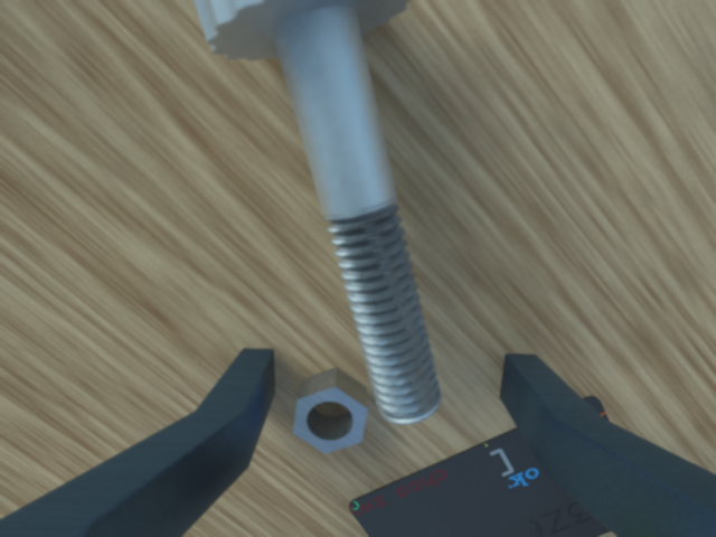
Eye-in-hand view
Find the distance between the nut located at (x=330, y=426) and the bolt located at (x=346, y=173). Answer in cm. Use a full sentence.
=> The straight-line distance between the nut located at (x=330, y=426) and the bolt located at (x=346, y=173) is 8 centimetres.
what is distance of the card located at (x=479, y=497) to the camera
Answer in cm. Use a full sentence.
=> The scene depth at the card located at (x=479, y=497) is 13 centimetres.
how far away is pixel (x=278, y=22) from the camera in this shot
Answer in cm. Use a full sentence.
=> In camera coordinates, pixel (x=278, y=22) has a depth of 7 centimetres.
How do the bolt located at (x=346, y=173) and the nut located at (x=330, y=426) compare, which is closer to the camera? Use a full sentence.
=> Out of the bolt located at (x=346, y=173) and the nut located at (x=330, y=426), closest to the camera is the bolt.
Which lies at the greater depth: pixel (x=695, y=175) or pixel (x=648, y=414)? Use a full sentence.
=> In terms of distance to the camera, between pixel (x=695, y=175) and pixel (x=648, y=414) the larger belongs to pixel (x=648, y=414).
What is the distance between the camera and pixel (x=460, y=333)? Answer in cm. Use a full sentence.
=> The picture puts pixel (x=460, y=333) at a depth of 11 centimetres.
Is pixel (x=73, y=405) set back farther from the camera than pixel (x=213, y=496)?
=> yes
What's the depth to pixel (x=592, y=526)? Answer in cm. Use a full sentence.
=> The depth of pixel (x=592, y=526) is 13 centimetres.
